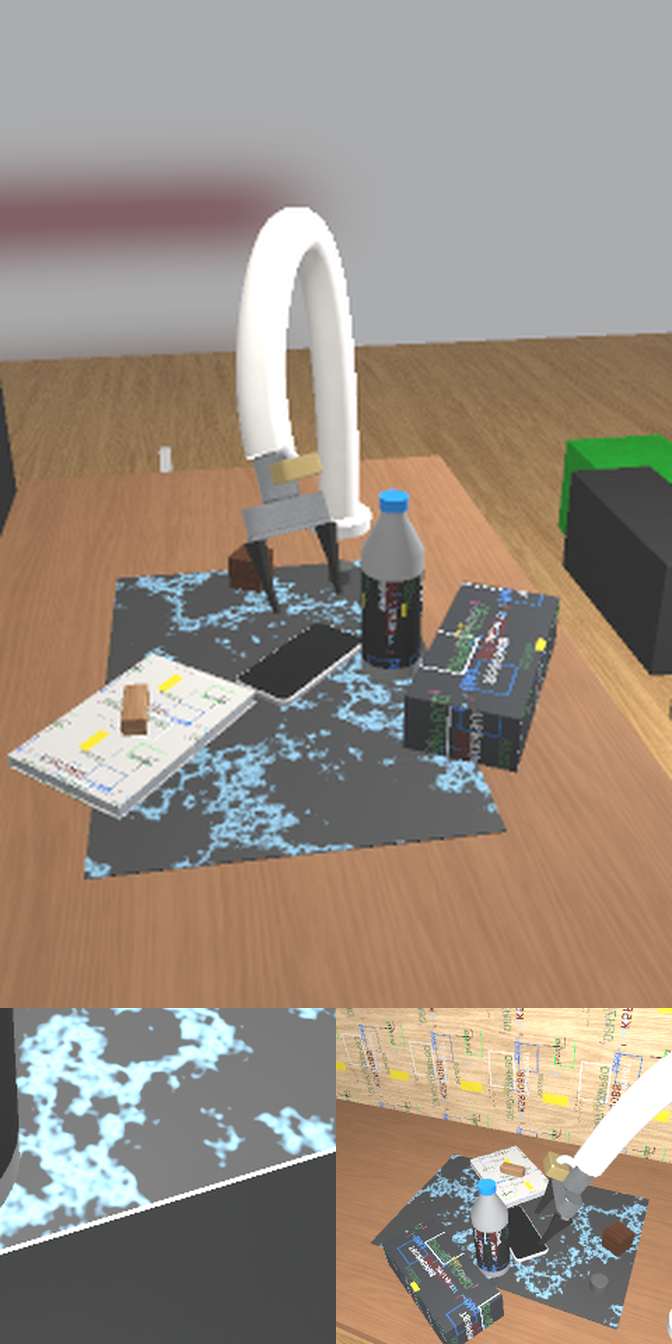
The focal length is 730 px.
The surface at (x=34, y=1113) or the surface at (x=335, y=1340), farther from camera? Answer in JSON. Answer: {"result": "surface at (x=34, y=1113)"}
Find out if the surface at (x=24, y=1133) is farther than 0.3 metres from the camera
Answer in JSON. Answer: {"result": false}
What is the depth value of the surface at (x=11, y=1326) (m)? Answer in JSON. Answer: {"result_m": 0.180}
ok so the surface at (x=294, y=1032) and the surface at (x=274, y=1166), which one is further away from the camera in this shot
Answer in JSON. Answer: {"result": "surface at (x=294, y=1032)"}
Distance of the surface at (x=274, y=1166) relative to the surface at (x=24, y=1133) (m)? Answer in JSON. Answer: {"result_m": 0.073}
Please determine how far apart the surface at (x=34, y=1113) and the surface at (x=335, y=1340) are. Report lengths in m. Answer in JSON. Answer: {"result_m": 0.106}
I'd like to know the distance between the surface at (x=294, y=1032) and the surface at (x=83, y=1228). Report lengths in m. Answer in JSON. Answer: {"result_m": 0.104}
